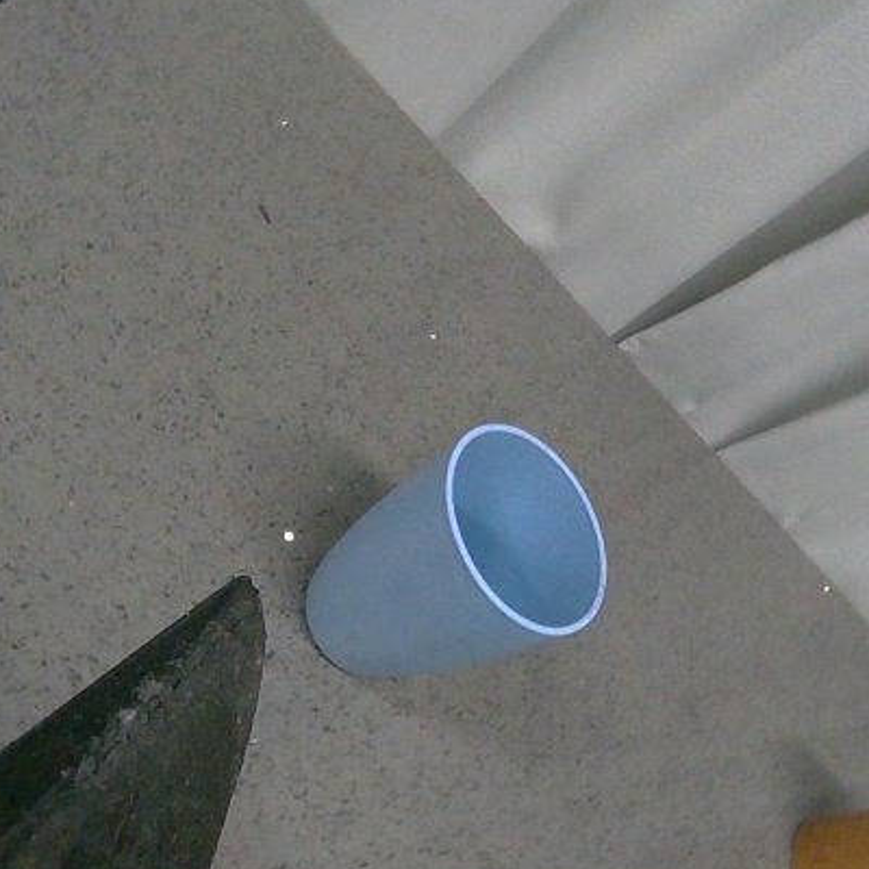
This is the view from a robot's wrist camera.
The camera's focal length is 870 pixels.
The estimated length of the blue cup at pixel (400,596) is 12 cm.
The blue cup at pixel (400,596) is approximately 7 cm in width.
